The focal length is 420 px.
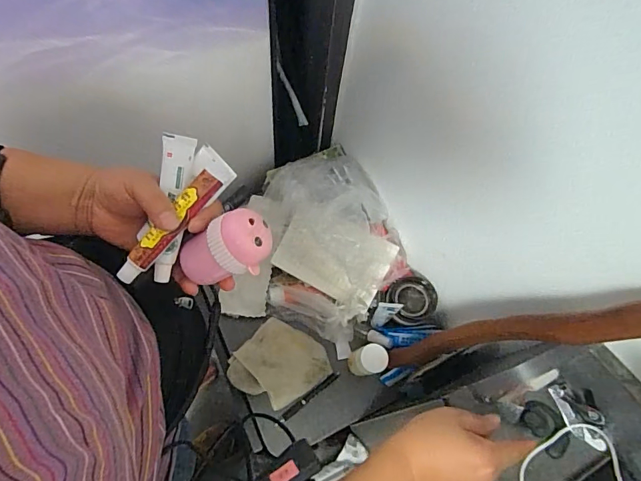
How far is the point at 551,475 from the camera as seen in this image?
0.463 metres

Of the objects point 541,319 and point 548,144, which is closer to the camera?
point 541,319

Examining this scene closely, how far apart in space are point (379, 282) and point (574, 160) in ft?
1.203

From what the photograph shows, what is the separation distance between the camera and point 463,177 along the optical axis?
30.72 inches

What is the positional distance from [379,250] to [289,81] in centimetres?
36.2

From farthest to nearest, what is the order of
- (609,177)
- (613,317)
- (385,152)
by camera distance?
(385,152), (609,177), (613,317)

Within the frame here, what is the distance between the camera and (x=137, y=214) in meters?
0.357

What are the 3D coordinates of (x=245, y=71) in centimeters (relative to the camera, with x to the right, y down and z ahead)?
(-11.1, -24.6, 59.5)

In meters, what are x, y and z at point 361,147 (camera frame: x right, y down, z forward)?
(0.079, -0.187, 0.845)

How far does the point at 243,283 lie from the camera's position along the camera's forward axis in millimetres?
787

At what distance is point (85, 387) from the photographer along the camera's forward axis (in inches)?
9.33

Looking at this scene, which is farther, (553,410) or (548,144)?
(548,144)

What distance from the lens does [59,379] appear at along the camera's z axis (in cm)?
22.3

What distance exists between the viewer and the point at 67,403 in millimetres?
218

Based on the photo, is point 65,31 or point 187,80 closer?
point 65,31

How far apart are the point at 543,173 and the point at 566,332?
1.290 ft

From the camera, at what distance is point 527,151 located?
28.07 inches

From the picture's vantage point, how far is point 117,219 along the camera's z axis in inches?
14.23

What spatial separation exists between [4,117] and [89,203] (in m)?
0.242

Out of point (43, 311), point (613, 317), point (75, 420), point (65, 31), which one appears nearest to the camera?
point (75, 420)

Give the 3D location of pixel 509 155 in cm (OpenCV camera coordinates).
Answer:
(31.6, -14.5, 72.6)

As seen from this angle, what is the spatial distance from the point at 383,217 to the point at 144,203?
52.9cm

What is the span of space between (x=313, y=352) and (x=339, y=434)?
148 millimetres
